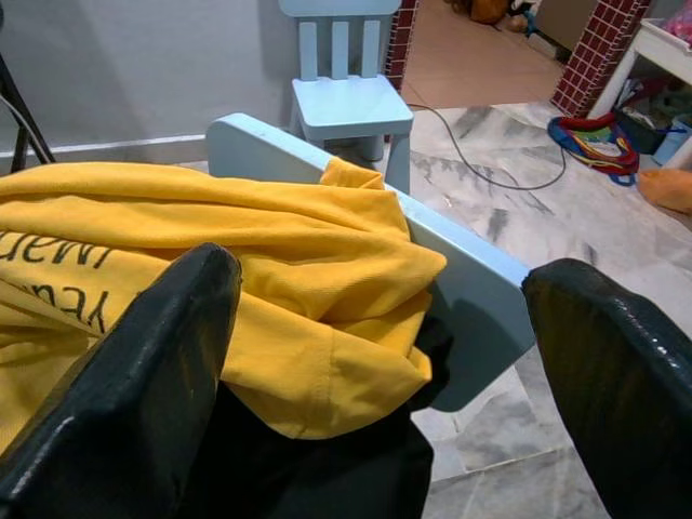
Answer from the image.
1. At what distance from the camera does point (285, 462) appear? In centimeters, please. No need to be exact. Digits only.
25
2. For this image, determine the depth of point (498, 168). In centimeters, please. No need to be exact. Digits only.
146
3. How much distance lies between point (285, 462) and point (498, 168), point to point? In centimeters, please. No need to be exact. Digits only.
139
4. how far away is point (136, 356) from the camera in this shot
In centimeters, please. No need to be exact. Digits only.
6
